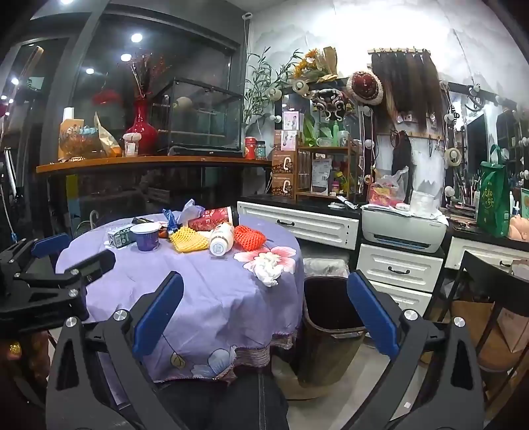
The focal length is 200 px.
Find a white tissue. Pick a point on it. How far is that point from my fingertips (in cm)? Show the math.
Where the fingertips would meet: at (266, 270), depth ≈ 12.9 cm
White tissue: at (267, 269), depth ≈ 36.0 cm
Forward = object depth - fingertip depth = 36.0 - 12.9 = 23.1 cm
Right of the fingertips ≈ 0.3 cm
Down from the fingertips ≈ 6.4 cm
Distance = sqrt(forward^2 + right^2 + down^2) = sqrt(23.1^2 + 0.3^2 + 6.4^2) = 24.0 cm
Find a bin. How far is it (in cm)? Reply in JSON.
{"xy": [333, 333], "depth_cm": 41.5}
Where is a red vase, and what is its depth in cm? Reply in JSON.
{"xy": [149, 135], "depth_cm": 102.7}
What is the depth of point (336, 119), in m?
1.17
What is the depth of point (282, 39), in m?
1.33
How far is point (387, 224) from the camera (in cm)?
75.4
